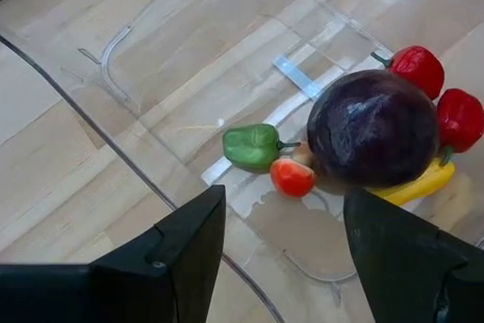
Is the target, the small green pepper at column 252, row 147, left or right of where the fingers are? left
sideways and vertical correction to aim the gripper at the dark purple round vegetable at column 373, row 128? 4.8 cm to the right, 0.8 cm up
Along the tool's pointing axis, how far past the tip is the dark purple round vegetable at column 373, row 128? 6.1 cm
